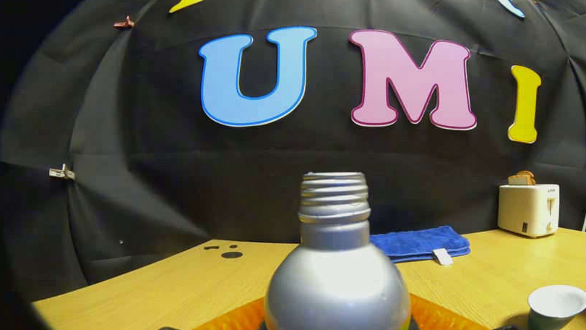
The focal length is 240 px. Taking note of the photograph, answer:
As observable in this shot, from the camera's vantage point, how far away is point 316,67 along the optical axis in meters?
0.496

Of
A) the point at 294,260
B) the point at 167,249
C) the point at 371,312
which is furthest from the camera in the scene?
the point at 167,249

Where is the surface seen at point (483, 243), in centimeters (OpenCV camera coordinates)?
(45.5, 21.2, 38.9)

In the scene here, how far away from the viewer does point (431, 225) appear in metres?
0.495

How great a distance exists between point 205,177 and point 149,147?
21.3 cm

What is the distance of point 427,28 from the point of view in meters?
0.435

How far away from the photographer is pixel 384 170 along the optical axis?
1.645 ft

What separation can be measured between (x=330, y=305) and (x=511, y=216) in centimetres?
69.4

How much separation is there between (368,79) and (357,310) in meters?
0.521

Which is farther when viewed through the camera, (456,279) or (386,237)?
(386,237)

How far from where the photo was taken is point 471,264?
301mm

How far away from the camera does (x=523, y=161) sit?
0.430m

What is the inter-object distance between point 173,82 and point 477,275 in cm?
85.1

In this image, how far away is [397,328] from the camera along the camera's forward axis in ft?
0.204

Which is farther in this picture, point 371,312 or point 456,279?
point 456,279

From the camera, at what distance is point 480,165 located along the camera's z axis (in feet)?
1.523

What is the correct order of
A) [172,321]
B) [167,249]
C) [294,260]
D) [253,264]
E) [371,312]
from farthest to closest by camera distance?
[167,249], [253,264], [172,321], [294,260], [371,312]

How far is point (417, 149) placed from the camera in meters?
0.484

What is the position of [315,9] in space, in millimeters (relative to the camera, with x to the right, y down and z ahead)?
(31, -469, 483)

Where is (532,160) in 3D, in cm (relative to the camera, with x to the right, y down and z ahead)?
(72.2, -4.2, 42.0)

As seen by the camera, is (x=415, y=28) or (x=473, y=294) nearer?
(x=473, y=294)

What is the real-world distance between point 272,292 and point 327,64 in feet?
1.737

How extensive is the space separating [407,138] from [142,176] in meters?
0.719
